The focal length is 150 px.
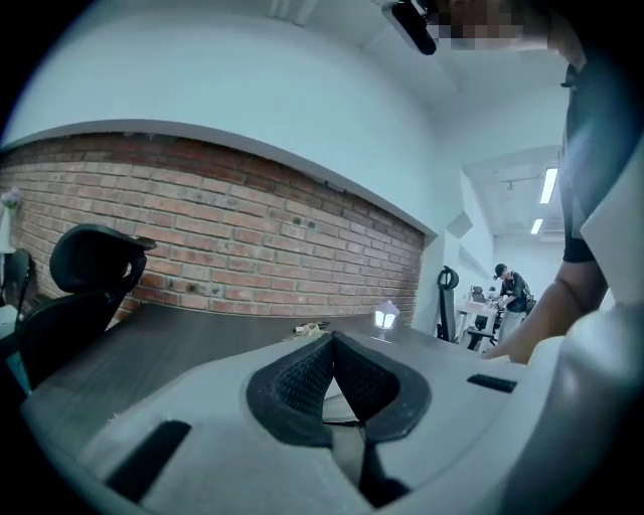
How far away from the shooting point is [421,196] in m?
0.971

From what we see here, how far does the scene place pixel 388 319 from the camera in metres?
0.414

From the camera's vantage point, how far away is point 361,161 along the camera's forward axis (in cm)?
68.6

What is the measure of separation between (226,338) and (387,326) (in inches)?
19.30

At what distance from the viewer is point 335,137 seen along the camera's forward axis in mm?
609

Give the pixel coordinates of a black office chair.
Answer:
(86, 273)

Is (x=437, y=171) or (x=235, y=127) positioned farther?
(x=437, y=171)

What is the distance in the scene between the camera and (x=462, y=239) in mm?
1414

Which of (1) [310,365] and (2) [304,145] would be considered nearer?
(1) [310,365]

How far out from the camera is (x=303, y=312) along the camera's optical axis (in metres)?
0.702

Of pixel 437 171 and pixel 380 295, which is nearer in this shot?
pixel 380 295

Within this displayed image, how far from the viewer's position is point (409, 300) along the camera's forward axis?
1.142 meters

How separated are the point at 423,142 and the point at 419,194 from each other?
626mm

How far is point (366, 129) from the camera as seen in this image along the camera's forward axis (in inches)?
27.76

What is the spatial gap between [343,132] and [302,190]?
370 millimetres

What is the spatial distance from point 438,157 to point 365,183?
117.1cm

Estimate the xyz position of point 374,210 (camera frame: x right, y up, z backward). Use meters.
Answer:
(0.303, 0.296, -0.913)

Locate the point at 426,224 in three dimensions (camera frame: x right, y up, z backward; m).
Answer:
(0.740, 0.245, -1.005)
